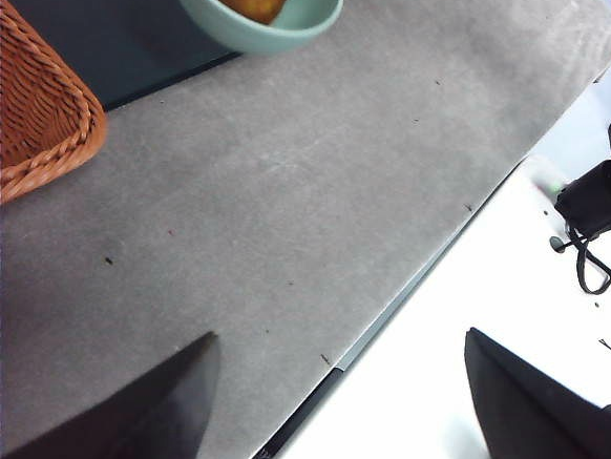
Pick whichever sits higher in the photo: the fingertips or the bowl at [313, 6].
the bowl at [313, 6]
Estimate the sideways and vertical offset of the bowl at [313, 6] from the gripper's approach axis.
left: 0.027 m; up: 0.105 m
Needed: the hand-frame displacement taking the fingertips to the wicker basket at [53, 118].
left: 0.177 m; up: 0.032 m; forward: 0.190 m
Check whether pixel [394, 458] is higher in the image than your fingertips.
no
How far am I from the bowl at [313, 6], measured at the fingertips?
~0.354 m
